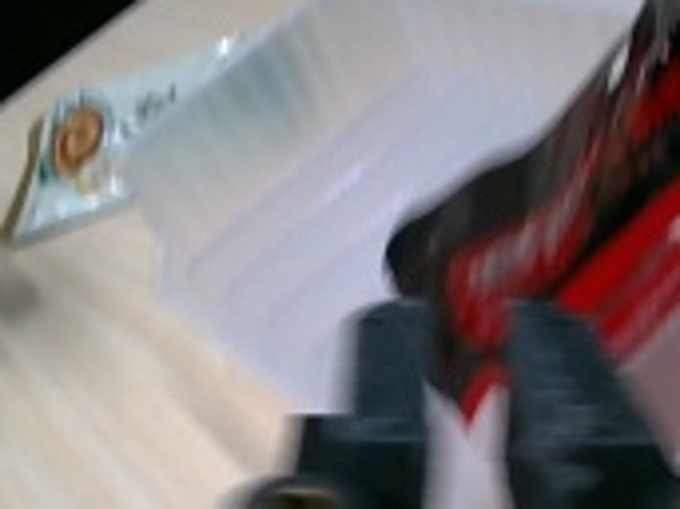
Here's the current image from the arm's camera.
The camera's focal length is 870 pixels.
<question>Could you tell me how far apart the spot at 228,212 and the spot at 33,105 really are? Use millimetres.</question>
<answer>About 348 mm.</answer>
<question>Looking at this photo, what's the depth of the spot at 236,65? Use millimetres.</question>
<answer>That's 331 mm.</answer>
<question>Please report the distance between the lens and the spot at 153,268. Use millimetres.</question>
<answer>Maybe 424 mm.</answer>
<question>Could you estimate how far the spot at 105,172 is from the camera? Use millimetres.</question>
<answer>Estimated at 493 mm.</answer>
<question>The spot at 73,73 and the spot at 97,5: how much farther off is the second one? Use millimetres.</question>
<answer>by 528 mm</answer>
<question>Tell me which of the spot at 33,105 and the spot at 228,212 sits nearer to the lens.</question>
<answer>Should be the spot at 228,212.</answer>
